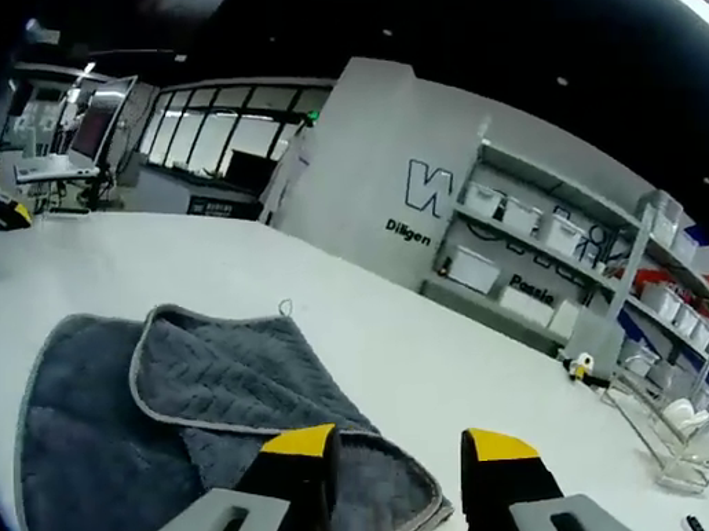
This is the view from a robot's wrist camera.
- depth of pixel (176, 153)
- 186.4 inches
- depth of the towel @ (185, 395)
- 7.7 inches
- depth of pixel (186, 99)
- 185.2 inches
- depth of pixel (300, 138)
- 105.0 inches
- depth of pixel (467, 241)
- 98.9 inches
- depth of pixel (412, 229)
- 106.5 inches
